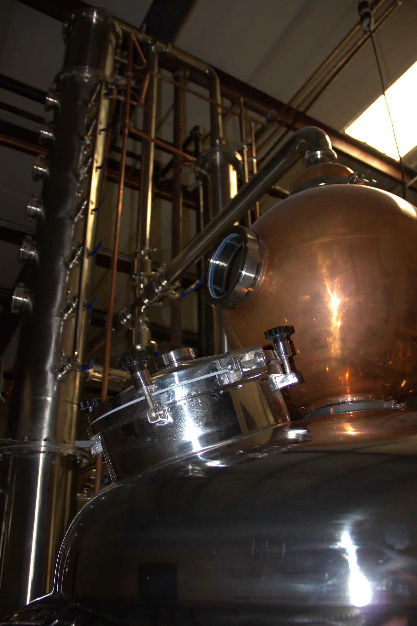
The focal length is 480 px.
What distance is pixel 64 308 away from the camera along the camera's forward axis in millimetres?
1218

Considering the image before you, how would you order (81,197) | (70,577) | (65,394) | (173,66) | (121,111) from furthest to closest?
(173,66)
(121,111)
(81,197)
(65,394)
(70,577)

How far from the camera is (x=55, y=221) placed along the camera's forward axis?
4.36 ft

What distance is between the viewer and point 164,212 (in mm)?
3141

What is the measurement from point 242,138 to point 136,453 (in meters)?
1.59

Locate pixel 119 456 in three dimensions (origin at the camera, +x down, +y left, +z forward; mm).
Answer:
(177, 110, 593)

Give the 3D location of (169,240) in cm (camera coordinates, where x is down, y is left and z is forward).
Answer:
(-51, 28, 339)

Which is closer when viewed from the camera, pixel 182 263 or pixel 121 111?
pixel 182 263

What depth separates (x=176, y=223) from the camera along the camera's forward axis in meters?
1.73

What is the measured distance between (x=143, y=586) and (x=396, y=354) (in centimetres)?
41

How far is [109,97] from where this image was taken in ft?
5.04

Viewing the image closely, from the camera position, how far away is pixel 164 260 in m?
3.49

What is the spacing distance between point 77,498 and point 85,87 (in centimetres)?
121

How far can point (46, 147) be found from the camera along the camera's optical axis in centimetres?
220

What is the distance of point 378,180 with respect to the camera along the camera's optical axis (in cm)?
308

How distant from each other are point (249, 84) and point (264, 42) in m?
0.22

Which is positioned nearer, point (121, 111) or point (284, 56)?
point (121, 111)

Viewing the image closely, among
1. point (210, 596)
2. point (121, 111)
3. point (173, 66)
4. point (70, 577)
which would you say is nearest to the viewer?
point (210, 596)

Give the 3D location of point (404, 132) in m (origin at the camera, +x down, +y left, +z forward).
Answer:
(-1.11, -1.20, 2.95)

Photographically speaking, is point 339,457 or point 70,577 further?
point 70,577

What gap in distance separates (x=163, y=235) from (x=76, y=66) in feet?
5.95

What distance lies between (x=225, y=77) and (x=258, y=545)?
7.89ft

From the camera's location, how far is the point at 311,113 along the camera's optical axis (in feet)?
8.70
